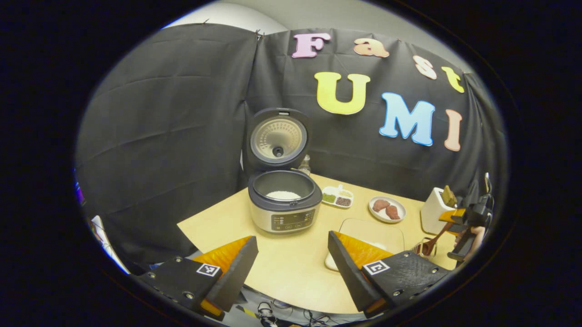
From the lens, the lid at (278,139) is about 53.8 cm away.
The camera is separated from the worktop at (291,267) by 33.2 cm.
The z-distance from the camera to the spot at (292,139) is 55.4 cm.
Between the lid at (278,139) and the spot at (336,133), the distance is 48.7 cm.
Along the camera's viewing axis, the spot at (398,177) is 78.5 cm out.
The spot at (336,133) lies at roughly 86.7 cm from the camera.
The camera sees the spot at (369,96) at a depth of 71.1 cm.
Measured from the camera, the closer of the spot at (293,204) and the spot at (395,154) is the spot at (293,204).
